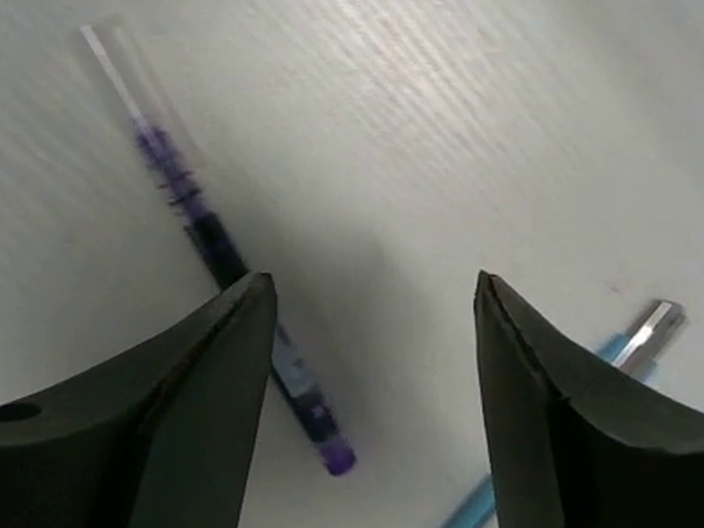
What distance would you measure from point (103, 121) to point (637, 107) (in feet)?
0.499

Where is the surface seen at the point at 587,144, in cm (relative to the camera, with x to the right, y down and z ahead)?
(7.1, -3.6, 20.1)

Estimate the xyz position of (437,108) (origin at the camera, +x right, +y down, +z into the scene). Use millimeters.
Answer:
(24, -44, 194)

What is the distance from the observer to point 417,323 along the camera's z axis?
0.208 m

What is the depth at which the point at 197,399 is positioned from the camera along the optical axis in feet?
0.318

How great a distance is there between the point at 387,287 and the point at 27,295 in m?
0.098

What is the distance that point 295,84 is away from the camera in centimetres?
18.8

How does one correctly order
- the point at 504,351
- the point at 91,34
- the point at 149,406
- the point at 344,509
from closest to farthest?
1. the point at 149,406
2. the point at 504,351
3. the point at 91,34
4. the point at 344,509

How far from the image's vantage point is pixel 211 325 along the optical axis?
0.112m

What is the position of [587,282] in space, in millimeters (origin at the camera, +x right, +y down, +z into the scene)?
(73, 6, 211)

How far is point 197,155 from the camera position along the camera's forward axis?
0.621 feet

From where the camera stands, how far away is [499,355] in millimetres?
114

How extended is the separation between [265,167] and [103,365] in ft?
0.340

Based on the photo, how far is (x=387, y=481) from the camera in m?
0.218

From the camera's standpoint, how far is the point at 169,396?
0.087m

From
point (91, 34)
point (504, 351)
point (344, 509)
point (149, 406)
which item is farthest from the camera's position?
point (344, 509)

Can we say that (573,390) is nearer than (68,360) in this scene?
Yes

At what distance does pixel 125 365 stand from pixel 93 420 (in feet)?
0.072

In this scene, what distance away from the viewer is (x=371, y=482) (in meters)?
0.217

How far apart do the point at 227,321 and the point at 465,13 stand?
0.394 ft

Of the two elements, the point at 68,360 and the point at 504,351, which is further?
the point at 68,360

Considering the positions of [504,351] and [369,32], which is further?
[369,32]

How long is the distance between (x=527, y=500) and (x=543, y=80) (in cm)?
13.8
